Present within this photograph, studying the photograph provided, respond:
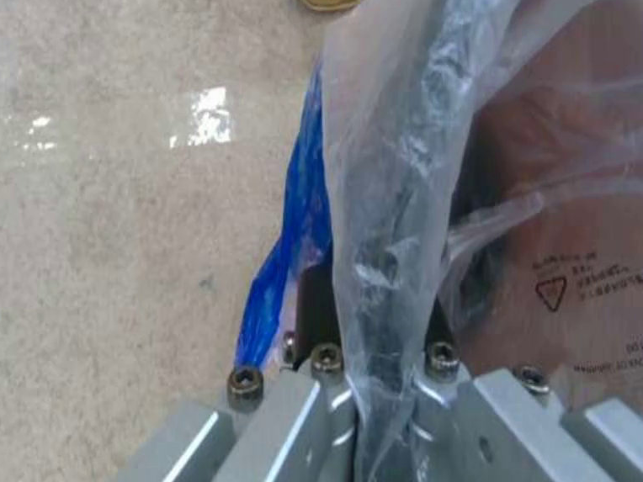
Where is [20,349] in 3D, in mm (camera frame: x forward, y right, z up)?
(409, -307, -83)

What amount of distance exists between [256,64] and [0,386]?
14.28 inches

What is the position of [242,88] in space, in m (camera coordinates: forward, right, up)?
(0.436, -0.083, 0.121)

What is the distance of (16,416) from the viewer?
407 millimetres

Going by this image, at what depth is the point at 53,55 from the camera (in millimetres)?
425

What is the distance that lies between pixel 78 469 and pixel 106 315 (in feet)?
0.40

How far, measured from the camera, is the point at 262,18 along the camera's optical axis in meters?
0.44

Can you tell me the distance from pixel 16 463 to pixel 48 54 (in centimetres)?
31.9

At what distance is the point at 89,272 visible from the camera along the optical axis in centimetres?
41.6

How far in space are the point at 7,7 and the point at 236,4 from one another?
237 mm

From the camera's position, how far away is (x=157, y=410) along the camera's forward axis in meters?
0.41

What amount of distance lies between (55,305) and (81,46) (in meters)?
0.20

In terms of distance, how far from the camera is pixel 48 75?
16.68 inches

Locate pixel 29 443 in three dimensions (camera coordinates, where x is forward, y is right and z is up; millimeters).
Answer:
(407, -298, -156)

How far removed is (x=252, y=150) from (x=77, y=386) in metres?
0.26

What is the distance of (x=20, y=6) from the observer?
1.391ft

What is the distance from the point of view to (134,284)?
1.373ft

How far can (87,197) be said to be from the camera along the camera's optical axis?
42.1 cm
